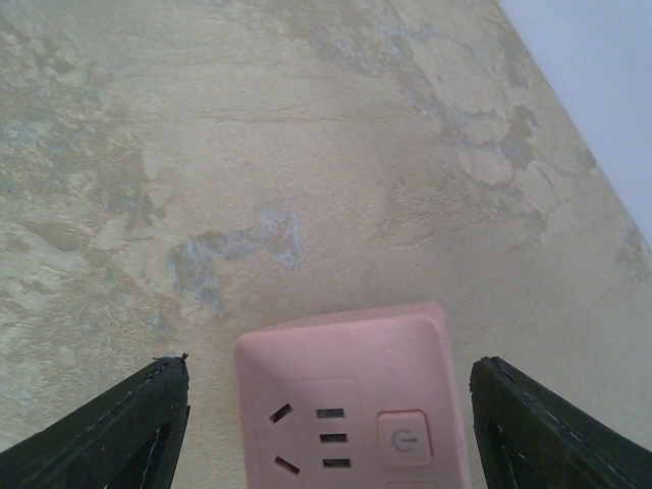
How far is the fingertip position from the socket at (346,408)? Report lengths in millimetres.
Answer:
10
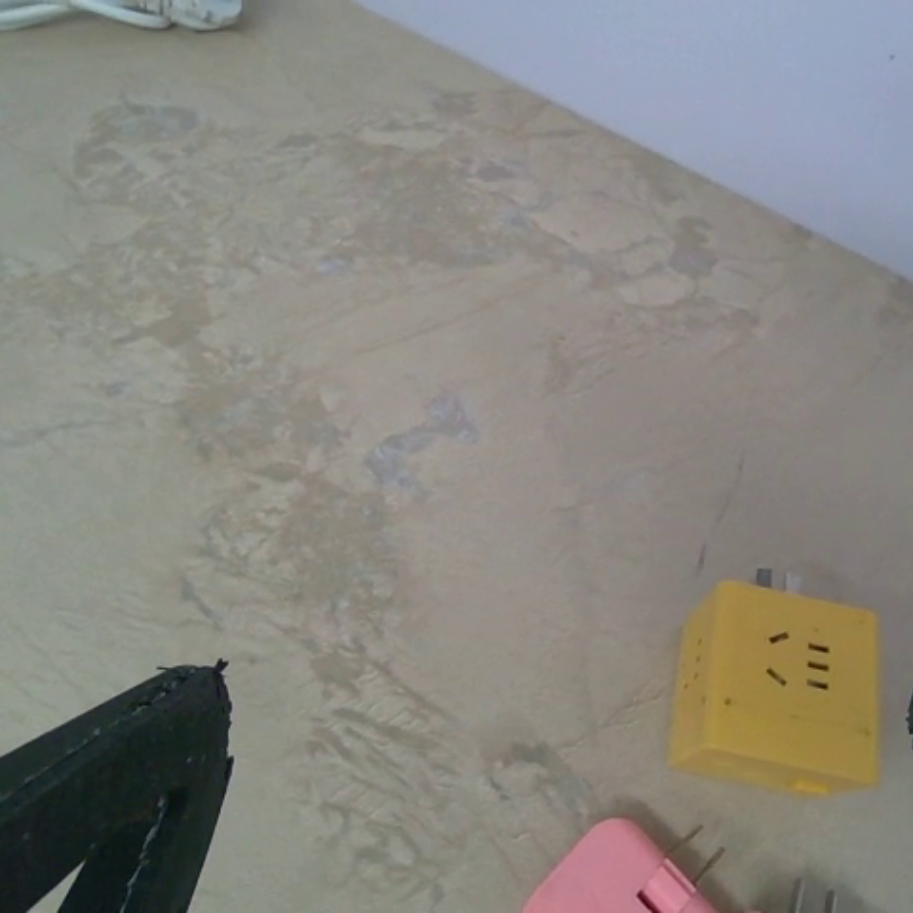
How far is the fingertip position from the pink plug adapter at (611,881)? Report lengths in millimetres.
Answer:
195
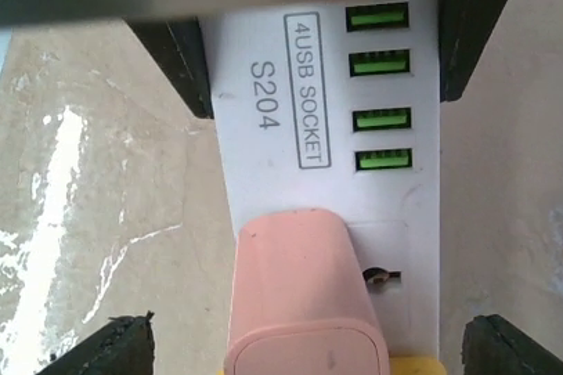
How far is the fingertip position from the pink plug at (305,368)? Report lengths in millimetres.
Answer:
7
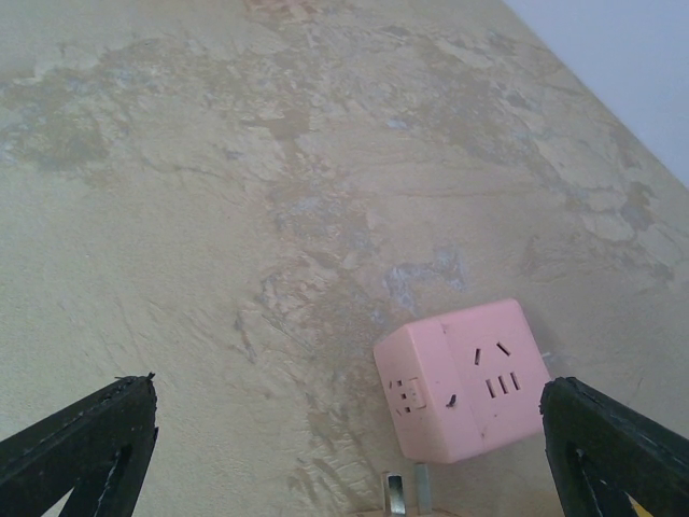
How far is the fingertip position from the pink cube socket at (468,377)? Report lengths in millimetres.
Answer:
100
